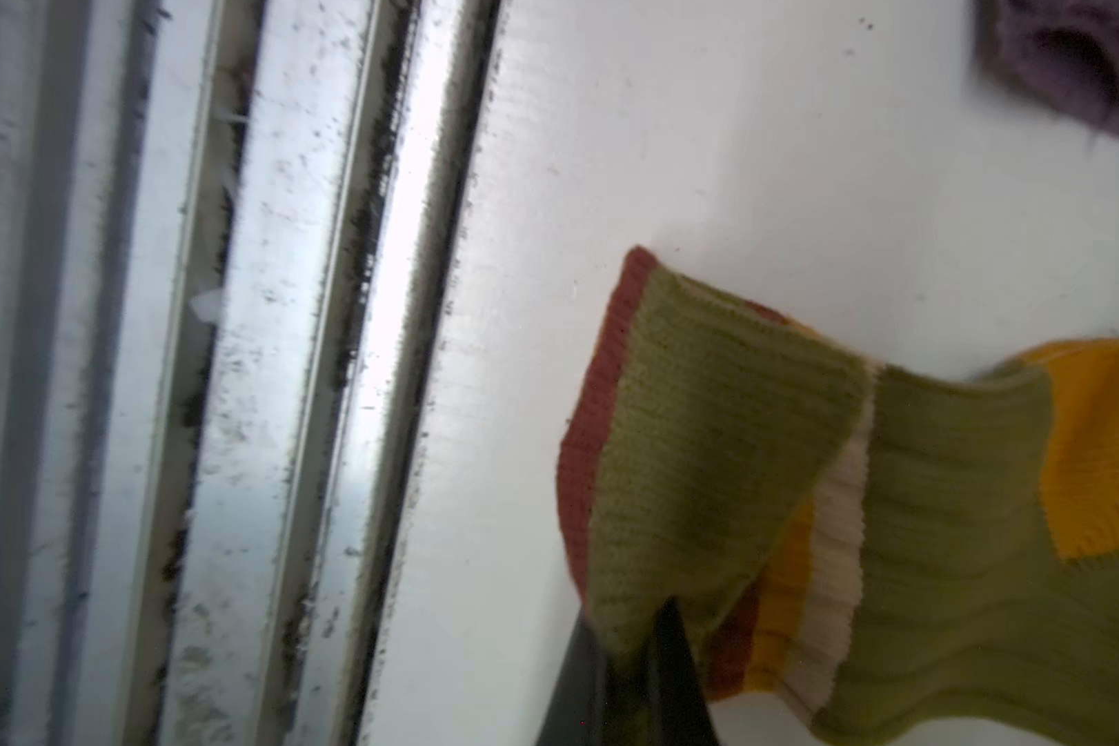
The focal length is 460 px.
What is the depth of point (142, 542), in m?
0.106
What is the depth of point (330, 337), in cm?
10.4
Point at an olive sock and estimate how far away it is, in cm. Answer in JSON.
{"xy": [947, 526], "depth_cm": 10.1}
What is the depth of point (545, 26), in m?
0.100
